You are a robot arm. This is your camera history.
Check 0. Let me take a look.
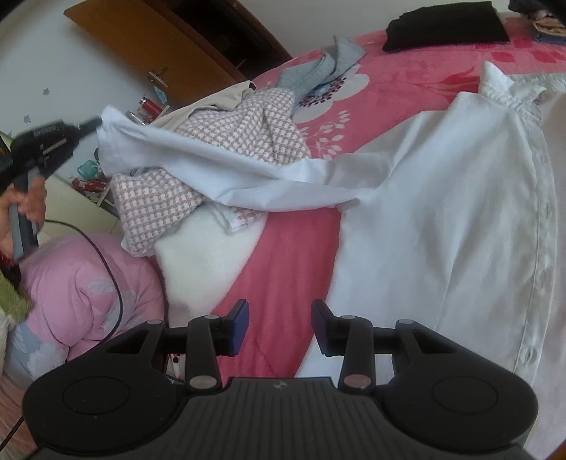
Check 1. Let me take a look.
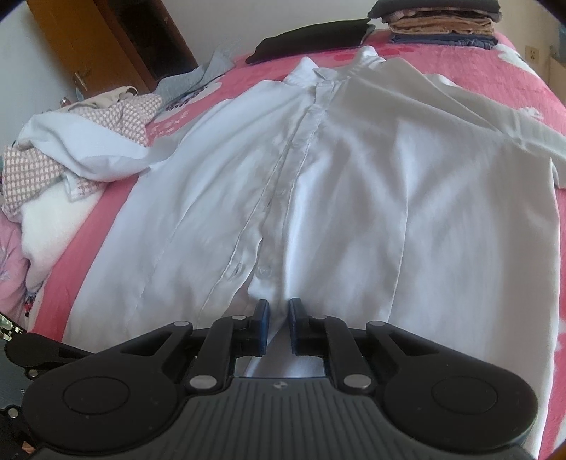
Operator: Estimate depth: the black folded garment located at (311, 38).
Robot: 48 cm
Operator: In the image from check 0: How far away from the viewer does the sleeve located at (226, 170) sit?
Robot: 34 cm
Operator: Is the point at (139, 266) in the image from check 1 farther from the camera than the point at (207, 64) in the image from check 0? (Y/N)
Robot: N
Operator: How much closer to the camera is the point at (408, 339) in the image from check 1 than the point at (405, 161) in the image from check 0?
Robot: 19 cm
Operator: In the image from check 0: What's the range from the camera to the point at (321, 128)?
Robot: 44 cm
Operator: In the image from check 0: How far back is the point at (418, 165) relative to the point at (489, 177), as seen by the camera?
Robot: 5 cm
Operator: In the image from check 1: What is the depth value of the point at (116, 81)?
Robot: 146 cm
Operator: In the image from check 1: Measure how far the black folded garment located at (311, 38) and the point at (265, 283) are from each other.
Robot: 59 cm
